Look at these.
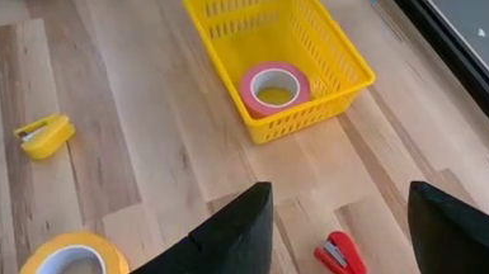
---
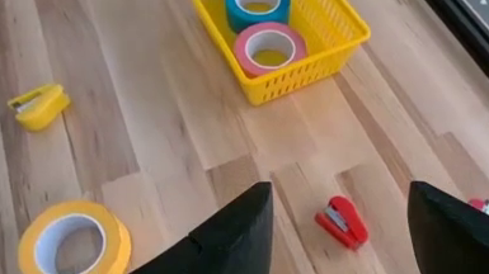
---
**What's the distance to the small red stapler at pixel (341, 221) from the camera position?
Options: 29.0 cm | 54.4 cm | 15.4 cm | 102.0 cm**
29.0 cm

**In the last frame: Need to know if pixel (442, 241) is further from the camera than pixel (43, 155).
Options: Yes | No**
No

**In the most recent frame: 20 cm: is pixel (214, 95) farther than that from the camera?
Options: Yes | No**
Yes

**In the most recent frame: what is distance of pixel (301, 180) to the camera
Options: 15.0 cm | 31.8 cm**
31.8 cm

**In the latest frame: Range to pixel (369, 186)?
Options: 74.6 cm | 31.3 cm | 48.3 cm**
31.3 cm

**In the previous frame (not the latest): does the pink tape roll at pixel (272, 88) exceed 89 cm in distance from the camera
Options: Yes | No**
No

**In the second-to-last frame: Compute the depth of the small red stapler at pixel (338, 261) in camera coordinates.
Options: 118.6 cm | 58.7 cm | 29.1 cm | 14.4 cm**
29.1 cm

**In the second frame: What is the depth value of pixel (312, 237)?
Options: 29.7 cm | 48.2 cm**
29.7 cm

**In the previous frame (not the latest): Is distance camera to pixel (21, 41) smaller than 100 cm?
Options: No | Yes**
Yes

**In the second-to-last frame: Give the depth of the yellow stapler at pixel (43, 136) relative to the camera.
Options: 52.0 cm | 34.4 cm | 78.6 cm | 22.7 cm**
34.4 cm

